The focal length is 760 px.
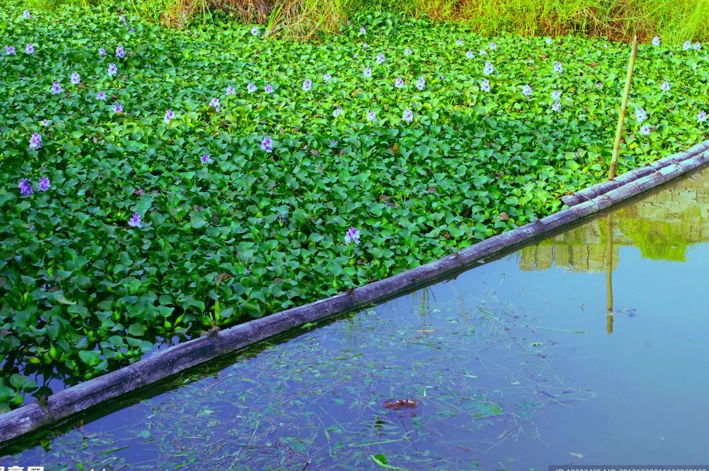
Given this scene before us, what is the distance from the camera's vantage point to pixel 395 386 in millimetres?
3440

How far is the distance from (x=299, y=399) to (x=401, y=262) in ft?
4.79

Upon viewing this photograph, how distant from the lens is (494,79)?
8161 mm

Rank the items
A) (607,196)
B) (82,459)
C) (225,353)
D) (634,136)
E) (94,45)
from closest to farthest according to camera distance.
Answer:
(82,459) → (225,353) → (607,196) → (634,136) → (94,45)

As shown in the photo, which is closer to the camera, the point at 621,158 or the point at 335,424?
the point at 335,424

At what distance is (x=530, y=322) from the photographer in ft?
13.4

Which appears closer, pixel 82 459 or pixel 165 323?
pixel 82 459

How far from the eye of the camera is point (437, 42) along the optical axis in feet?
32.1

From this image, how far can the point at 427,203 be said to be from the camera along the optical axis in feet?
17.7

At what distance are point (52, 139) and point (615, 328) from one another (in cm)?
431

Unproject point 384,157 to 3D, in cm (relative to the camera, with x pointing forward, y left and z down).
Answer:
(603, -23, -62)

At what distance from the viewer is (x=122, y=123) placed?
629cm

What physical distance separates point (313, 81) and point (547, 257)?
377 centimetres

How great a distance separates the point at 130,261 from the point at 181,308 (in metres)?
0.40

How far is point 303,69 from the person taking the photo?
27.5ft

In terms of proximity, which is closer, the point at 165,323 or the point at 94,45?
the point at 165,323

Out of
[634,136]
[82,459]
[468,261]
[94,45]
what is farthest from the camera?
[94,45]

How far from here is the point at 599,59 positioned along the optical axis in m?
9.43

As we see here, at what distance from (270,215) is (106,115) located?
2419 millimetres

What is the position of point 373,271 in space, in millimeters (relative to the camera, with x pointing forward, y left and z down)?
(4492, -110, 211)

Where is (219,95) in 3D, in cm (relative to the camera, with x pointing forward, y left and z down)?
(720, 128, -133)

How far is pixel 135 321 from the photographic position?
3.80 m

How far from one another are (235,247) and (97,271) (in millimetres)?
805
